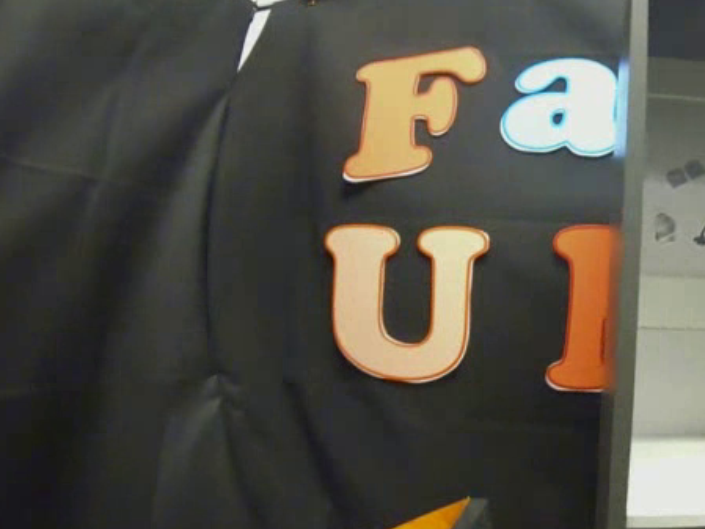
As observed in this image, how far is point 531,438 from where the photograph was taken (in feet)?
2.423

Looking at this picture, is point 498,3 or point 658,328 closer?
point 658,328

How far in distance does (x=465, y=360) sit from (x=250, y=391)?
0.464 m

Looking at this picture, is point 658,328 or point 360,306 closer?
point 658,328

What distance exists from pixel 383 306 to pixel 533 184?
35.6 centimetres

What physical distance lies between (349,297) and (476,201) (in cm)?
30.2

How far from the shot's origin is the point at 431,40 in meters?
0.986

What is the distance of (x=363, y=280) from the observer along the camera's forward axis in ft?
3.022

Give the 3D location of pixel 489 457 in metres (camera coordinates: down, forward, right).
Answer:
(0.369, 0.770, 0.204)

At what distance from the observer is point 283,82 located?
44.13 inches

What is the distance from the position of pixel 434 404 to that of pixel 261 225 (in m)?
0.539

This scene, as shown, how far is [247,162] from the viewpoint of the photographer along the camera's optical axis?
111.4 centimetres

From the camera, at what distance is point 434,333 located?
84.0 cm

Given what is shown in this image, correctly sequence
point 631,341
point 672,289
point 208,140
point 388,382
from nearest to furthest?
point 631,341 < point 672,289 < point 388,382 < point 208,140

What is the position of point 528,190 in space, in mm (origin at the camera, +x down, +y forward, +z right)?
(-145, 808, 293)

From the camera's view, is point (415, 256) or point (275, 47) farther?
point (275, 47)

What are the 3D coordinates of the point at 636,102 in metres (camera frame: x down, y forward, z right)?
(-0.149, 0.327, 0.208)

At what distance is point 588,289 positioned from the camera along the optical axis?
0.719 meters

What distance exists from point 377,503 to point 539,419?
0.376 m

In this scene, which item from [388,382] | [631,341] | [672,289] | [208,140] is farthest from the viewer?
[208,140]

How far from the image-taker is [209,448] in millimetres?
959

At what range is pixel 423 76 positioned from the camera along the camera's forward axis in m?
0.962

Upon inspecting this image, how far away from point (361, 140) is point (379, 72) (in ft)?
0.583
